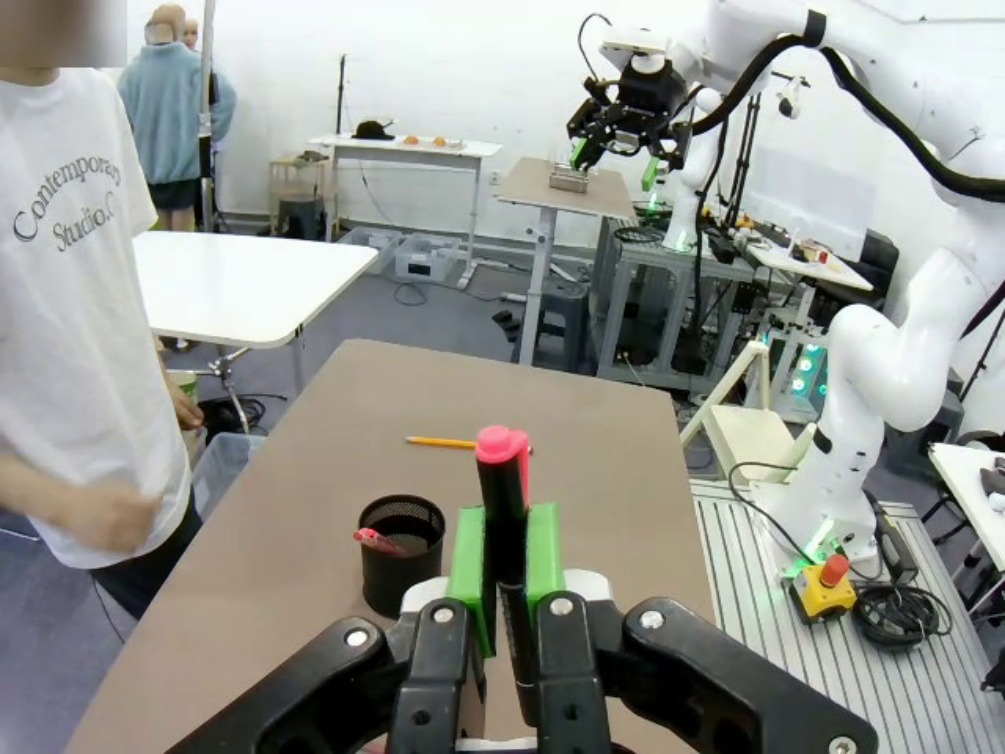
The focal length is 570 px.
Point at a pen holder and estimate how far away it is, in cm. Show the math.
Location: (405, 519)
Endpoints: (361, 556), (440, 556)
Span in the image = 440 − 361 = 79 px
True span ≈ 7.3 cm
Distance = focal length × true span ÷ span in the image = 570 × 7.3 ÷ 79 = 52.7 cm
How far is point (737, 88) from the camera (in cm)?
60.7
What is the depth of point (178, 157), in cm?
218.0
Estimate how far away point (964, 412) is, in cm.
234.3
